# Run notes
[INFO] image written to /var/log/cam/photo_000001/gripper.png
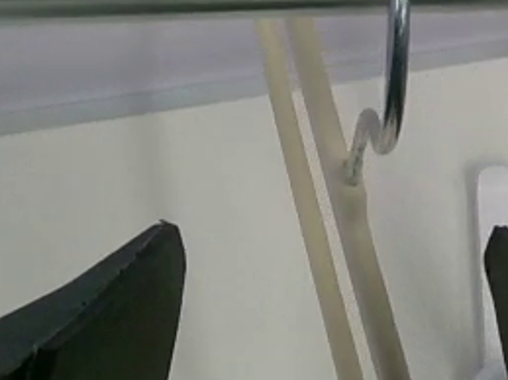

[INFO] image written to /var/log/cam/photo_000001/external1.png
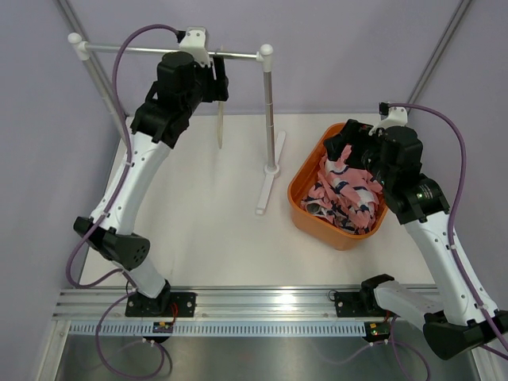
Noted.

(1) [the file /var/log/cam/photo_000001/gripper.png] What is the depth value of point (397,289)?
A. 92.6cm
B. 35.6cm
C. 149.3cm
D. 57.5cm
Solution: D
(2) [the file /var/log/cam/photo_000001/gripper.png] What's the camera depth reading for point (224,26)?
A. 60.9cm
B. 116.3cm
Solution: A
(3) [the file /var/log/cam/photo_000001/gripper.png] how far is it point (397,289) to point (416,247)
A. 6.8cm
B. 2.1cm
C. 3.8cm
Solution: C
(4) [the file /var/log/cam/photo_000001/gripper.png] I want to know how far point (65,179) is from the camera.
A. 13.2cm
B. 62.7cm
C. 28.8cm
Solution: B
